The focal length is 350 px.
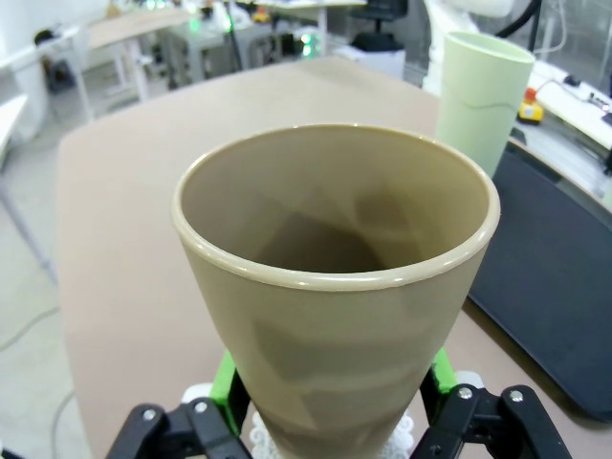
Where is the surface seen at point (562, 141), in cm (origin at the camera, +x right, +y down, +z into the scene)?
(71.2, -26.0, 75.3)

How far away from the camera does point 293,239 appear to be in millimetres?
130

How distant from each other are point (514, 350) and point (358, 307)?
0.227 m

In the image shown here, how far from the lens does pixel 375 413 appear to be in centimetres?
9.6

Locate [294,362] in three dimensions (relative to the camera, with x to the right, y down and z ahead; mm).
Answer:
(-2, 28, 74)

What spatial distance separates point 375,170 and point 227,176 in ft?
0.164

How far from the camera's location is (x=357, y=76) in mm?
596

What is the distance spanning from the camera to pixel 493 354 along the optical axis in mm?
218

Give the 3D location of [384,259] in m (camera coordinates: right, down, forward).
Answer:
(0.031, 0.009, 0.131)

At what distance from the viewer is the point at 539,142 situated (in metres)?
0.734

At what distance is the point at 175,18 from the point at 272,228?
1.852 meters

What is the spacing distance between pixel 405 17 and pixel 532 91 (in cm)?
277.6

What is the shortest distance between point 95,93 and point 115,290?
4004mm

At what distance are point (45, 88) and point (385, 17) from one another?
3.667 metres

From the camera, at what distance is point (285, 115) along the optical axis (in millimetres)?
477

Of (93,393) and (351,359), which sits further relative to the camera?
(93,393)

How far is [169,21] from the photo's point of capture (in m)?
1.417

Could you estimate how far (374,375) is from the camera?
0.078 meters

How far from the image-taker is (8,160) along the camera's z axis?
2308 millimetres

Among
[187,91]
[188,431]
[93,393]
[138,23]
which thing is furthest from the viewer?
[138,23]

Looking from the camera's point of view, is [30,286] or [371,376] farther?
[30,286]

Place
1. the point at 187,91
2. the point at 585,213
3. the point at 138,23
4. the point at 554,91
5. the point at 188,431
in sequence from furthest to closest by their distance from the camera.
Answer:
the point at 138,23 > the point at 554,91 > the point at 187,91 > the point at 585,213 > the point at 188,431

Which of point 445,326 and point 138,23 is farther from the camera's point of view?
point 138,23
